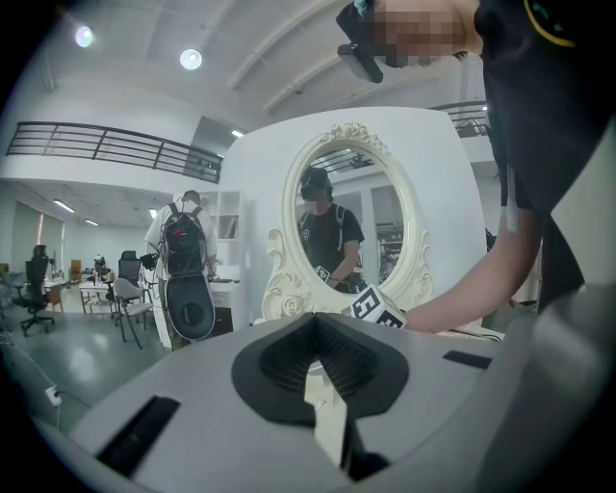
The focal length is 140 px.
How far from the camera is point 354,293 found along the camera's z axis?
49.4cm

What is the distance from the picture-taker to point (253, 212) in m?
1.88

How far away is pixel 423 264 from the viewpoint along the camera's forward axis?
49.6 cm

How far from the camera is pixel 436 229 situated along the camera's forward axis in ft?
2.07

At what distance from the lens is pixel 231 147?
3.03m

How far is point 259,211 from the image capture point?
5.887 feet

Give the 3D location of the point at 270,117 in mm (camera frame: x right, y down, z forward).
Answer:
(-1205, -3993, 3657)

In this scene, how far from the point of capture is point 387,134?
828mm

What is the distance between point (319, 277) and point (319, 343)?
0.35m

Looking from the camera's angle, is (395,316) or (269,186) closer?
(395,316)

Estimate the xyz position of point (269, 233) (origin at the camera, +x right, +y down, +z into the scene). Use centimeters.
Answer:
(-11.4, -3.1, 41.3)

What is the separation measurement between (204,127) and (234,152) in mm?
1462

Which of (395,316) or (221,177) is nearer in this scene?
(395,316)

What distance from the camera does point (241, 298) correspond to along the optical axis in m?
1.49

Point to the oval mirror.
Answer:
(352, 217)

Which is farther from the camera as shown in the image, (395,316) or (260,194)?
(260,194)

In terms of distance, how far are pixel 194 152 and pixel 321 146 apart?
3971 millimetres

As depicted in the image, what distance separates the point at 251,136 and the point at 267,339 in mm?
3372
